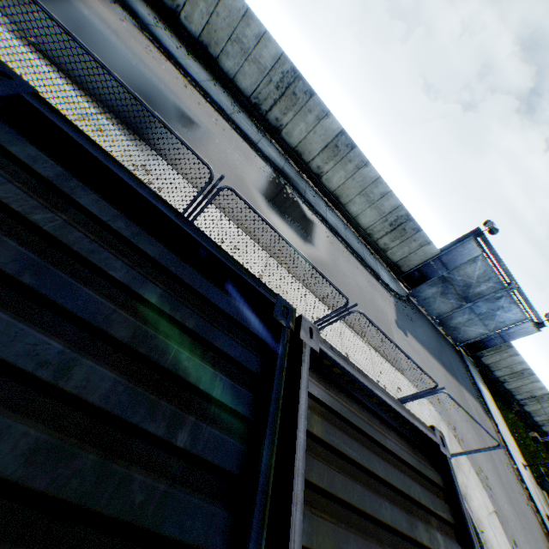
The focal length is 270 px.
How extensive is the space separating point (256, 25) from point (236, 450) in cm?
1804

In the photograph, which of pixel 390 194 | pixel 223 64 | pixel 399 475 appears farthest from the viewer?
pixel 390 194

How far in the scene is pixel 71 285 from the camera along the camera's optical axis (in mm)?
1354

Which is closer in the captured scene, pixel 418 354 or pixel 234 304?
pixel 234 304

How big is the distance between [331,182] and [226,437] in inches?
707

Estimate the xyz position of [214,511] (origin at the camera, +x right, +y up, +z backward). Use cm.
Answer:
(-28, -110, -127)

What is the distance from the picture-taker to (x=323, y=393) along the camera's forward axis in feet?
7.63

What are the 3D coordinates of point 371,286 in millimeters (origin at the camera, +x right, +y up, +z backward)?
(5661, -723, -15961)

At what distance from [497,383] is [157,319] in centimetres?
3563

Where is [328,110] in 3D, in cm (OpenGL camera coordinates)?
(300, 918, -1534)

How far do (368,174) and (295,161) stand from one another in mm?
4599

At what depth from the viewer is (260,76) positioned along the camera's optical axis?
1486cm

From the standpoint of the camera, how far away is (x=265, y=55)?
1428 centimetres

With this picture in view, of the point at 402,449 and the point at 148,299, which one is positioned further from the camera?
the point at 402,449

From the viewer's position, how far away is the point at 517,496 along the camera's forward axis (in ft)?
48.0

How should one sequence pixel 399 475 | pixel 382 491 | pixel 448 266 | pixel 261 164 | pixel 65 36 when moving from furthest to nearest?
pixel 448 266, pixel 261 164, pixel 65 36, pixel 399 475, pixel 382 491

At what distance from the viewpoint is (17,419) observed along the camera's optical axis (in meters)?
0.99

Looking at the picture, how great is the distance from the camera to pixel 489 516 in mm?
10297

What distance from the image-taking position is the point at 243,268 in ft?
7.41

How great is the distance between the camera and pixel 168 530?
1.12 m

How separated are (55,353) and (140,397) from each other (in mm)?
409

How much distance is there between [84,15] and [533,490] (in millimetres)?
31794

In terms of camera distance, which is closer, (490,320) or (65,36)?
(65,36)
